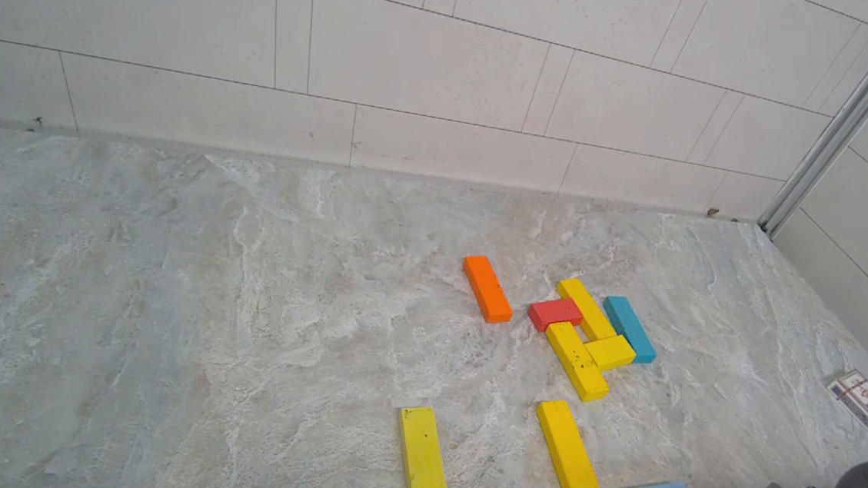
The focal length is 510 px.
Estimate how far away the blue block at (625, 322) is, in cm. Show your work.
Real size ~ 8.7 cm
Edges: (611, 296), (647, 362)
Size in pixels = sqrt((647 - 611)**2 + (362 - 296)**2) = 75 px
Depth = focal length * real size / size in pixels = 510 * 8.7 / 75 = 59.2 cm
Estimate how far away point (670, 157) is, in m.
0.82
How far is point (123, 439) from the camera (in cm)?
35.9
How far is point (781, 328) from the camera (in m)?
0.72
